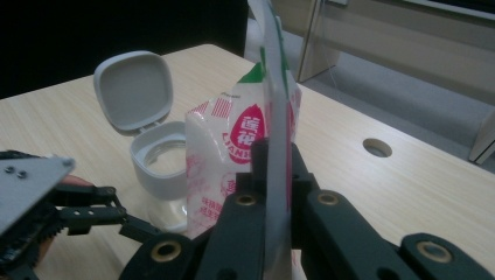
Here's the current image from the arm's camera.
Would the lid make it through a 14 cm-wide passage?
a) Yes
b) No
=> a) Yes
What depth does the camera see the lid at?
a) 45.2 cm
b) 24.5 cm
=> b) 24.5 cm
